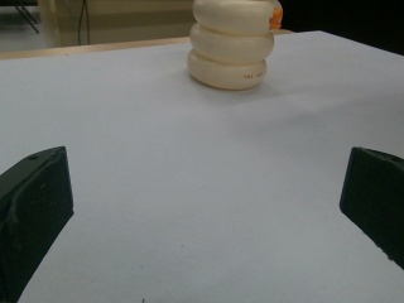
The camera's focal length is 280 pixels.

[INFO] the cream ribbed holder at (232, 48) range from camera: 12.2 inches
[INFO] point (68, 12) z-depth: 51.8 inches
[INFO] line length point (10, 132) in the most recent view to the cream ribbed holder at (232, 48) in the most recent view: 9.4 inches
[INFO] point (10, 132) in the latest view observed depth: 8.6 inches
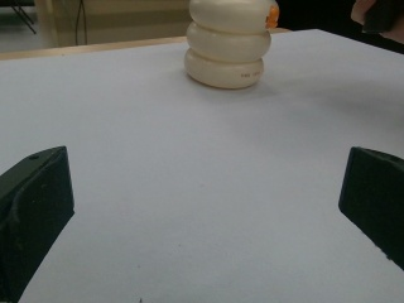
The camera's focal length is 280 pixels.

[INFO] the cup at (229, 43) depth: 12.1 inches
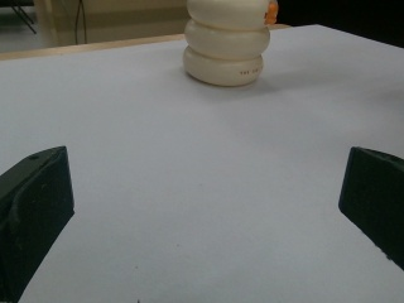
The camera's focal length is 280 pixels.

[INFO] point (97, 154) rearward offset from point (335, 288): 2.4 inches
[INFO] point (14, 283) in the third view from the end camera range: 2.4 inches
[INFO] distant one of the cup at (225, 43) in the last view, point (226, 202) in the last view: the cup at (225, 43) in the last view
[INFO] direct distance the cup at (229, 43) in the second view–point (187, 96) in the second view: 2.9 inches
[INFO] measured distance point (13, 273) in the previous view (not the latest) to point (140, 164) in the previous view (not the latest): 6.0 inches
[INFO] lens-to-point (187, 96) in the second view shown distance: 12.5 inches
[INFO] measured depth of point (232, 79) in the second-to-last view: 13.0 inches
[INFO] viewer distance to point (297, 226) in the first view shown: 7.3 inches
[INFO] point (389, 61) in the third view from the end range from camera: 21.1 inches
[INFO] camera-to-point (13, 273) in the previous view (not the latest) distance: 2.4 inches
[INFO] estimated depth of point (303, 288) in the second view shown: 5.9 inches
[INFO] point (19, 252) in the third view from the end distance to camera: 2.5 inches
